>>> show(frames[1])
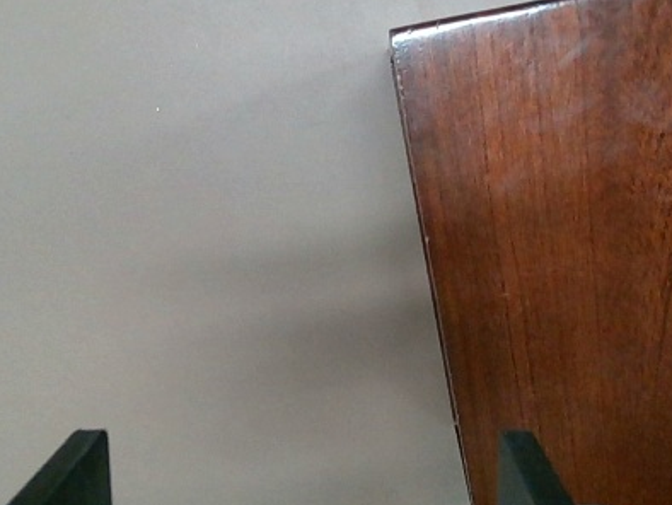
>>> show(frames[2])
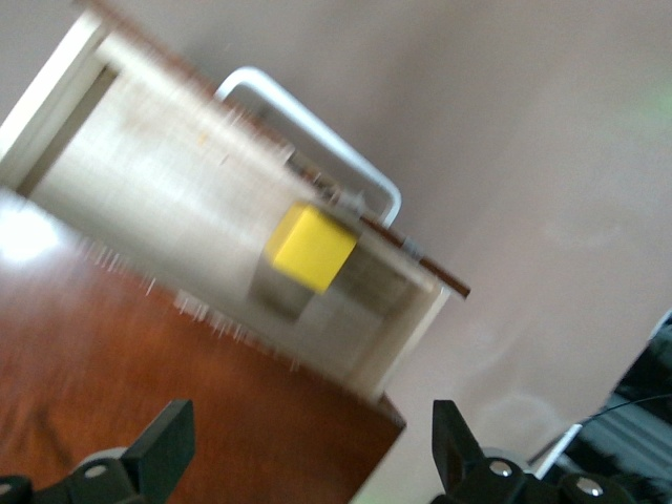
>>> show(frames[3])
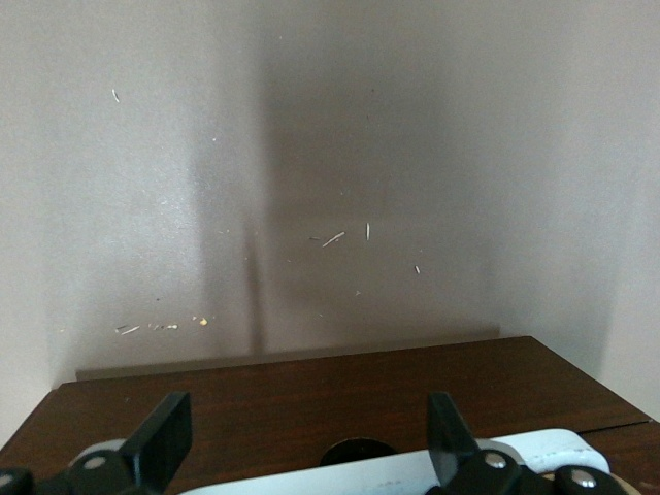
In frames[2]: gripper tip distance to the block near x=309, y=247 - 162 millimetres.
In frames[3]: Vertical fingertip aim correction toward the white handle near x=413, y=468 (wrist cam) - Down.
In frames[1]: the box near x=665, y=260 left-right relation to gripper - Right.
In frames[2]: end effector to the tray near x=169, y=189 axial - 160 millimetres.
